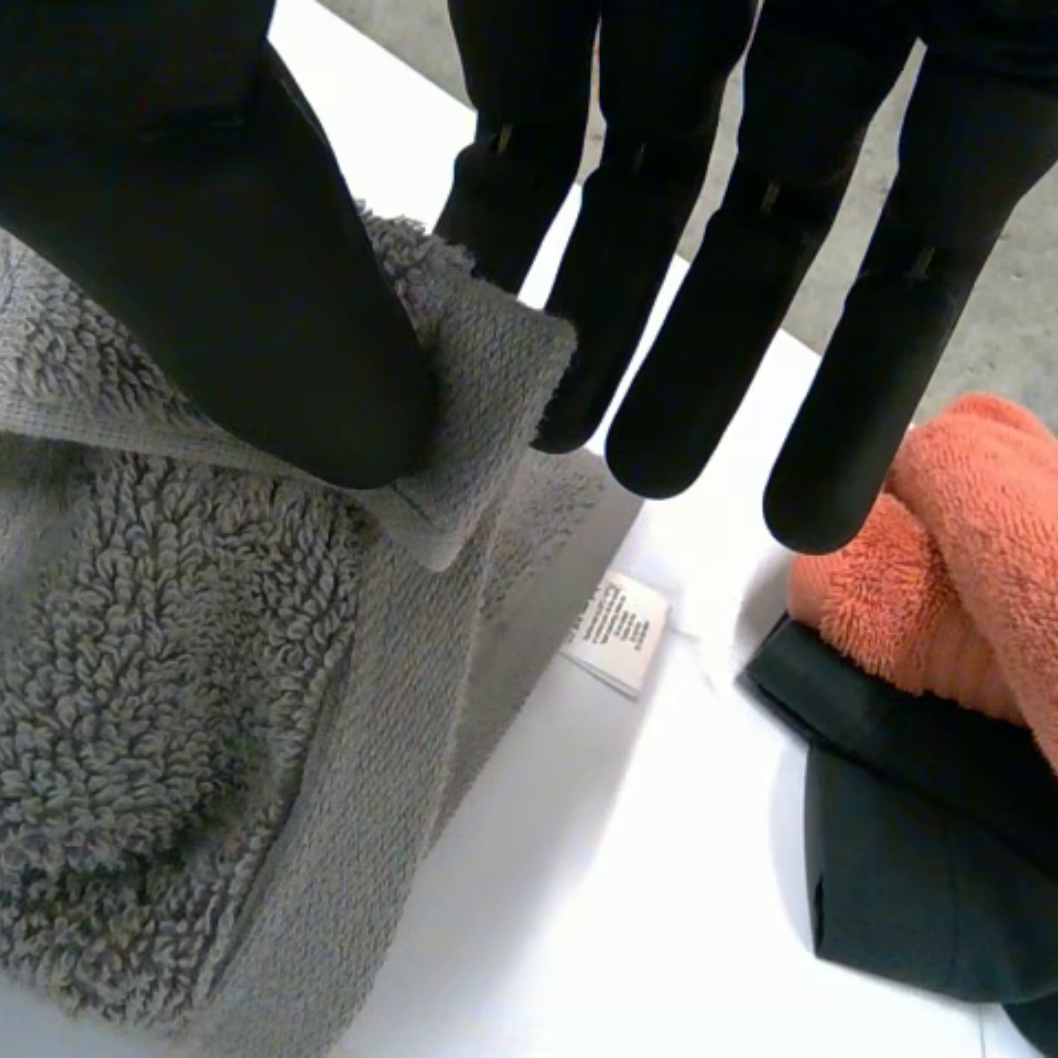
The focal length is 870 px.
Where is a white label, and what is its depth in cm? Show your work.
Location: (611, 635)
Endpoints: (584, 610), (656, 652)
Apparent size = sqrt((656 - 584)^2 + (652 - 610)^2) = 83 px
Actual size ≈ 2.5 cm
Depth = focal length * actual size / apparent size = 870 * 2.5 / 83 = 26.2 cm
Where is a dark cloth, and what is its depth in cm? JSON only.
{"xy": [948, 882], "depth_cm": 21.3}
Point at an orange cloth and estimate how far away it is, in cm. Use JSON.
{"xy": [1037, 598], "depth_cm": 17.9}
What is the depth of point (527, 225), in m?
0.128
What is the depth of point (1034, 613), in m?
0.178
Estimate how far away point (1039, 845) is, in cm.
21.9
